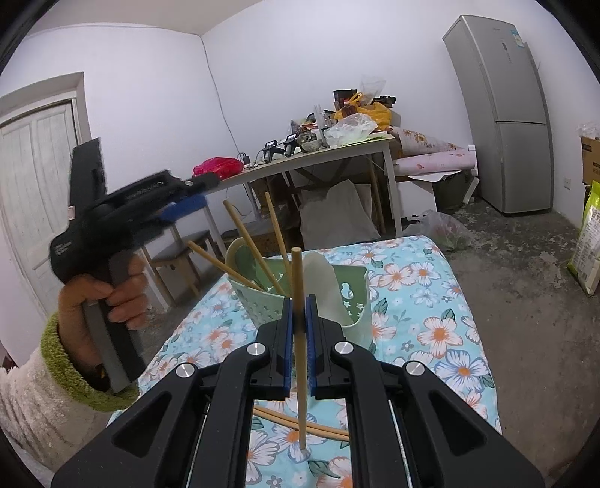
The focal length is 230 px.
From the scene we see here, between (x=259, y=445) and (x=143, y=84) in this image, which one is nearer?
(x=259, y=445)

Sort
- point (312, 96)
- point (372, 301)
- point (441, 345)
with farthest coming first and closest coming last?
point (312, 96)
point (372, 301)
point (441, 345)

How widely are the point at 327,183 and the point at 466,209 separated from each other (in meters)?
1.265

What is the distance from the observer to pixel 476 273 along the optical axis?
0.949m

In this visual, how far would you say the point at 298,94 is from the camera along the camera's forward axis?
1.928 m

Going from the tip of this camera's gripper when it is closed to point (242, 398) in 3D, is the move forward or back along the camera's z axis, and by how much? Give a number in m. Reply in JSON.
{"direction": "back", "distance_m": 0.072}

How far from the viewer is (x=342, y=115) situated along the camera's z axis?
1.280m

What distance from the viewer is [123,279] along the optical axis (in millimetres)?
147

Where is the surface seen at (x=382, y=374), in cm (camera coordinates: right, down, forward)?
(2.7, 4.1, 6.3)

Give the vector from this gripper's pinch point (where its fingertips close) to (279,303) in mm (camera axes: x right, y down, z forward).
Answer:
(-19, 22, 111)

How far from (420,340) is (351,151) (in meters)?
0.834

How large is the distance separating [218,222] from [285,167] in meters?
1.231

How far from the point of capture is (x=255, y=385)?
6.6 cm

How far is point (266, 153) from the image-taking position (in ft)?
4.935

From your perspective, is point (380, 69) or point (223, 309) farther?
point (380, 69)

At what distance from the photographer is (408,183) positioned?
5.221 ft

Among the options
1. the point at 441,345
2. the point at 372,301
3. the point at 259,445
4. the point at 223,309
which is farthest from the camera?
the point at 223,309

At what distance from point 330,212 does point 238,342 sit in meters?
1.285

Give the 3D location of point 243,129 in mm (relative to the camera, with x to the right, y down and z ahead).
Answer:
(-596, -1333, 2299)

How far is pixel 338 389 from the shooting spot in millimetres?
66

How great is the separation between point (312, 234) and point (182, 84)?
6.764 ft

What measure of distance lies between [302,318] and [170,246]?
1733 millimetres

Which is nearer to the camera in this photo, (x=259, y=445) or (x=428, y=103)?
(x=259, y=445)

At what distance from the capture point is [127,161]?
1.295 metres

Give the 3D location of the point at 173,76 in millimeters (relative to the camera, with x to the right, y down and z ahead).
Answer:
(-1256, -1748, 1599)

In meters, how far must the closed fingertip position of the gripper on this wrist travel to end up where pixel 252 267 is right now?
0.196

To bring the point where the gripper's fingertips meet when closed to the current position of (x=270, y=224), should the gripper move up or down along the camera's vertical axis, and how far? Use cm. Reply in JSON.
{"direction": "up", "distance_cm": 18.4}
